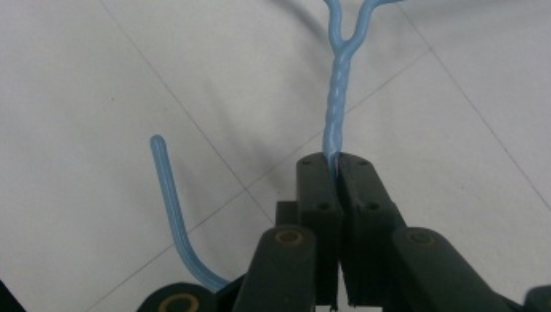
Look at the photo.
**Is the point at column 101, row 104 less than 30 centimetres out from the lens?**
Yes.

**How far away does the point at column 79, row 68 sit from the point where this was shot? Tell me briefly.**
Roughly 14.8 centimetres.

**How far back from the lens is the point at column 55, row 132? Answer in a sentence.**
That's 15.0 centimetres.

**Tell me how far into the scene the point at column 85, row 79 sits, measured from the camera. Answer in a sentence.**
It's 14.8 centimetres away.

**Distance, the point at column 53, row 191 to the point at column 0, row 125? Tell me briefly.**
Roughly 3.5 centimetres in a straight line.

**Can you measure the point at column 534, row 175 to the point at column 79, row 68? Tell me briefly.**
18.9 centimetres or so.

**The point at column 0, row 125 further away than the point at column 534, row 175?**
Yes.

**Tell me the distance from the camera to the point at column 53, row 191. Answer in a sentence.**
Its depth is about 15.1 centimetres.

